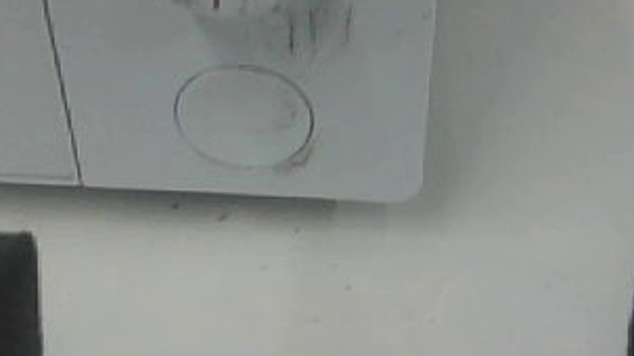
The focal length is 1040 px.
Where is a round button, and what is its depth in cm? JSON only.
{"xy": [245, 114], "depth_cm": 26.6}
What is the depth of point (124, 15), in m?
0.250
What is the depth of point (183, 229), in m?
0.297
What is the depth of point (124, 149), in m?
0.277
